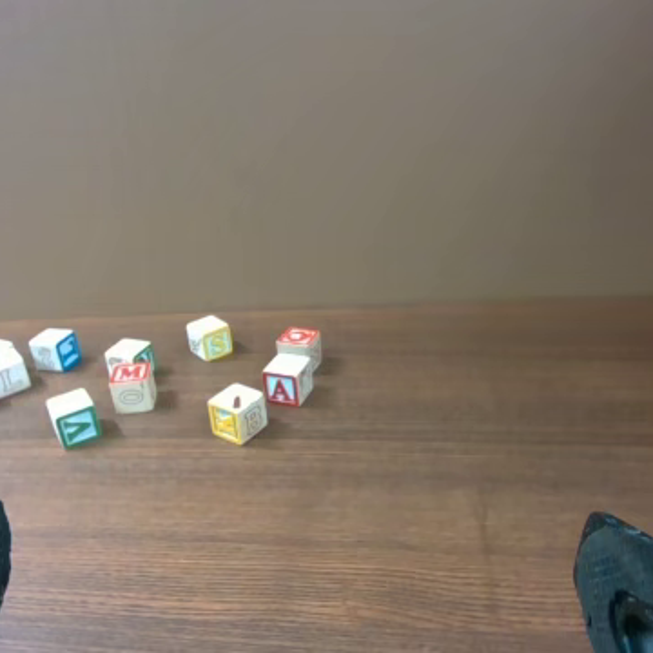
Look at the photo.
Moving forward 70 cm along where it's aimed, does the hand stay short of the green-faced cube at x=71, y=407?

No

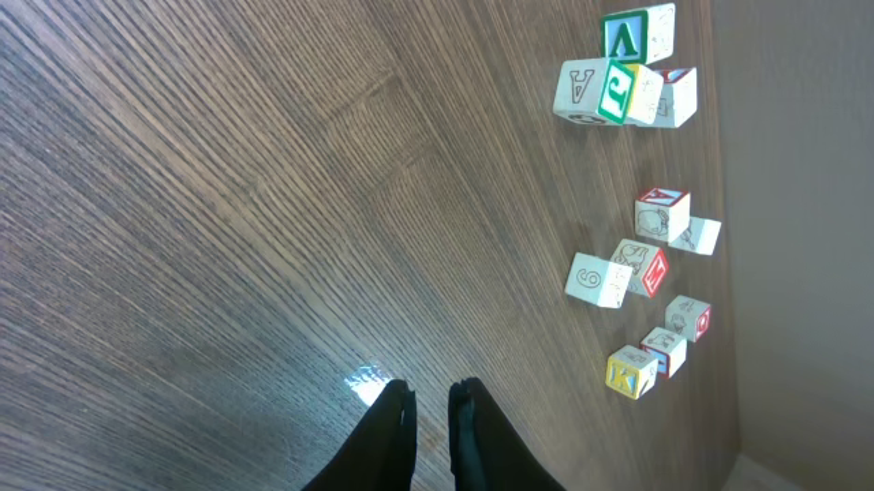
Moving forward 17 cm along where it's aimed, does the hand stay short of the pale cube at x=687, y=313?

Yes

